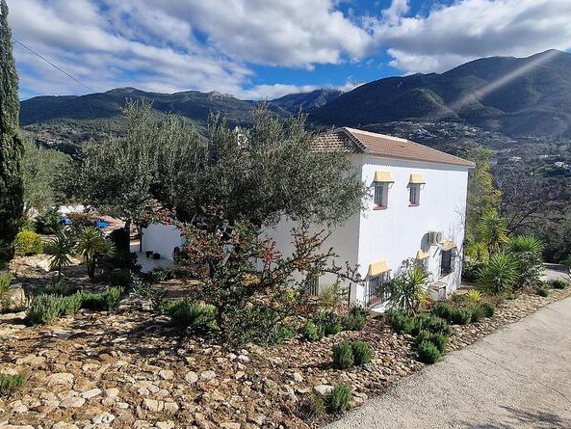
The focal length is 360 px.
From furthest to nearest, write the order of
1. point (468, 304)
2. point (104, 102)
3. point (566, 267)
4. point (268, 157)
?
point (104, 102) > point (566, 267) > point (468, 304) > point (268, 157)

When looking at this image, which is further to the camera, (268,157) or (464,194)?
(464,194)

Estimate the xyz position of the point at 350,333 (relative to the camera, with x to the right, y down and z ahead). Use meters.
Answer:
(1.65, 2.96, 9.10)

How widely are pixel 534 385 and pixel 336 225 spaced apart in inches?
267

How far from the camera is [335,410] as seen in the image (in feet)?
18.6

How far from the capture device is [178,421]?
4.91 m

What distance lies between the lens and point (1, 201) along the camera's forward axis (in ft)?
45.0

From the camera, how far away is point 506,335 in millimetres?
10187

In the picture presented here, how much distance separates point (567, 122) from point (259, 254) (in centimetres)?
7773

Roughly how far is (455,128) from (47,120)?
239ft

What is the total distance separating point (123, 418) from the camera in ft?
15.7

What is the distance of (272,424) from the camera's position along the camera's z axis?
5182 mm

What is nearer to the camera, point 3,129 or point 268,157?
point 268,157

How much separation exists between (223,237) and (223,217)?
4.06 ft

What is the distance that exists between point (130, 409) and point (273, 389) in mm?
2118

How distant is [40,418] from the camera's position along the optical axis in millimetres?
4610

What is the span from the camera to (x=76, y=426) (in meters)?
4.55

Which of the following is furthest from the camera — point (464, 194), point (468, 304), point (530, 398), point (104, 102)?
point (104, 102)

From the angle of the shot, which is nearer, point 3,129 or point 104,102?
point 3,129

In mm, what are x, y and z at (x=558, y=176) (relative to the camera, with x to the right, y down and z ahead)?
(32532, -4497, 41908)

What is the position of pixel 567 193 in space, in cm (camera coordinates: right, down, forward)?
(3034, -229, 3776)

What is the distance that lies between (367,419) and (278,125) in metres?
7.65

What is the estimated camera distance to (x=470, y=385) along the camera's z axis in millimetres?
7065
